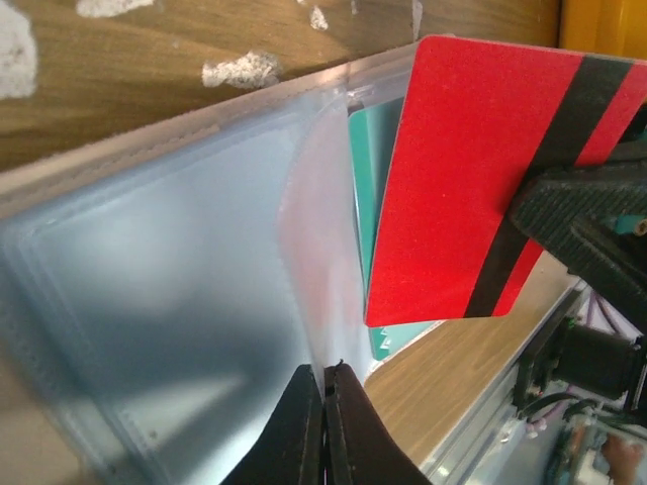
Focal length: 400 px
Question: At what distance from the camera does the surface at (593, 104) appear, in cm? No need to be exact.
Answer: 9 centimetres

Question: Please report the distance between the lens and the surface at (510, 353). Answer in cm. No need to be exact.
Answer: 31 centimetres

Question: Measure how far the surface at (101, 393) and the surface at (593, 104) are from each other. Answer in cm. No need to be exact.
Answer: 12 centimetres

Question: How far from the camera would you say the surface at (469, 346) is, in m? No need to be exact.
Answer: 0.23 metres

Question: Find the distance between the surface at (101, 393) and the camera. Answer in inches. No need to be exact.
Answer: 3 inches

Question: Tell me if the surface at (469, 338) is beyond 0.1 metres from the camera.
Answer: yes

